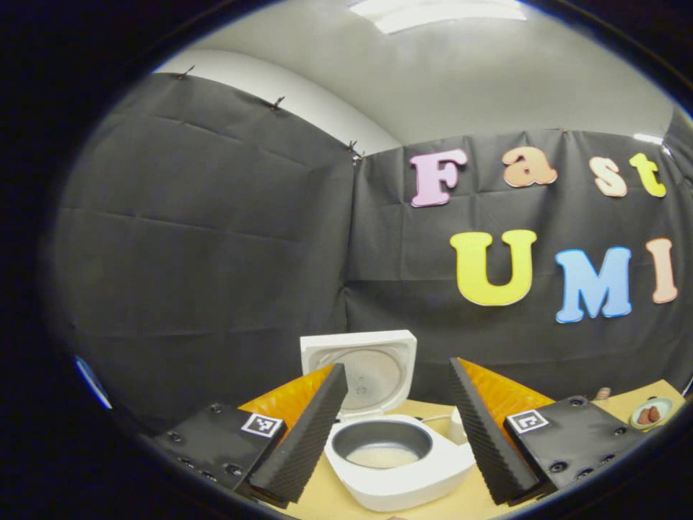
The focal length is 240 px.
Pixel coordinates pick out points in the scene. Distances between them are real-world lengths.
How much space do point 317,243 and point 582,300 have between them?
3.928 ft

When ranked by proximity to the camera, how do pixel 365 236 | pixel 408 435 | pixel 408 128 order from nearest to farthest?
pixel 408 435 < pixel 365 236 < pixel 408 128

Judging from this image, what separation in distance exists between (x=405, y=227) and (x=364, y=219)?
10.68 inches

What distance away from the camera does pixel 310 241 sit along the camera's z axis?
1099mm

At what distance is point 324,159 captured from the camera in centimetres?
121.7

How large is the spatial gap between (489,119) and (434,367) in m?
3.142

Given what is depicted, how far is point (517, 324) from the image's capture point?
2.120 feet

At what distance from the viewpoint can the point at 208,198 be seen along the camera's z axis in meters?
0.741

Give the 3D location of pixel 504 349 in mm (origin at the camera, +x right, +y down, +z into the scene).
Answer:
(574, 393, 654)

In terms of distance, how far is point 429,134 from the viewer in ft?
9.007

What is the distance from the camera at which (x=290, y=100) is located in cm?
187.0

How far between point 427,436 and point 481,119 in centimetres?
338.9

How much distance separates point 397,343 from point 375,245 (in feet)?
2.467

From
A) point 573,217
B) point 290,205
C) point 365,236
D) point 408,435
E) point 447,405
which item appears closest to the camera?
point 408,435

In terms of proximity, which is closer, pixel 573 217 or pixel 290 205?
pixel 573 217

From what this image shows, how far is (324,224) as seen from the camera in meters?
1.172

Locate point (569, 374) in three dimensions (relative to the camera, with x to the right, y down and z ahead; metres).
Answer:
(0.792, 0.500, 0.438)

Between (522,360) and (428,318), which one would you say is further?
(428,318)

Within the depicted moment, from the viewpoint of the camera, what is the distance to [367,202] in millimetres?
1265

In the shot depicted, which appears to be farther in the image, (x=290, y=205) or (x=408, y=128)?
(x=408, y=128)

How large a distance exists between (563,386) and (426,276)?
81.8cm

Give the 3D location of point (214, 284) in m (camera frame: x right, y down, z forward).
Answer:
(-0.493, 0.095, 0.745)

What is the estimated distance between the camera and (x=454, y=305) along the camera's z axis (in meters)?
0.828
